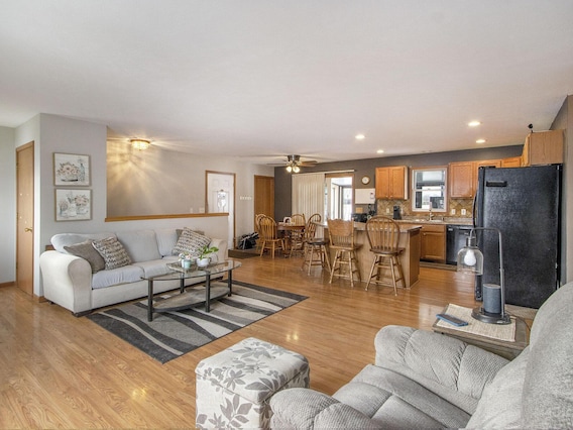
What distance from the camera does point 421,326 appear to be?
11.2 ft

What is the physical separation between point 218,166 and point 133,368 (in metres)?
6.01

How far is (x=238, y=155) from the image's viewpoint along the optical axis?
7.62 metres

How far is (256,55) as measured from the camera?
96.6 inches

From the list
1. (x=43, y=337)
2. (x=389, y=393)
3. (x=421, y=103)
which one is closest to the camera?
(x=389, y=393)

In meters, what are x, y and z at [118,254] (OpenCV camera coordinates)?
(-2.16, 0.51, 4.01)

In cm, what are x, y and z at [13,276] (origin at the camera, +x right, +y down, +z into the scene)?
(-424, 95, 479)

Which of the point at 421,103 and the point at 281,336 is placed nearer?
the point at 281,336

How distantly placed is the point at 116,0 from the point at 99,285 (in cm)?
304

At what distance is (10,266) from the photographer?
475 cm

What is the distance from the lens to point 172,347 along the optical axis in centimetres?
279

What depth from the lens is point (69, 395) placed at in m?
2.09

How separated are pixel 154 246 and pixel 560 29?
490 cm

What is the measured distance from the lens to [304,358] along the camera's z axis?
72.6 inches

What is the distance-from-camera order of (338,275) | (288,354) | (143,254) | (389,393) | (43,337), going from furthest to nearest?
1. (338,275)
2. (143,254)
3. (43,337)
4. (288,354)
5. (389,393)

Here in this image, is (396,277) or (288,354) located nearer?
(288,354)

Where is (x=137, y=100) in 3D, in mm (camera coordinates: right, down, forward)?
(-1653, -1270, 3473)

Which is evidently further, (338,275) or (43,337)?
(338,275)

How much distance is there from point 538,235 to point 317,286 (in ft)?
9.32

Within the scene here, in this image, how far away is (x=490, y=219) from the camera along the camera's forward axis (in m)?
4.02

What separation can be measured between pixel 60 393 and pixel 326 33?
3.03 meters

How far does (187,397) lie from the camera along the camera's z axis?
2112mm

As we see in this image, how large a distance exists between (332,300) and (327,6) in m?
3.40
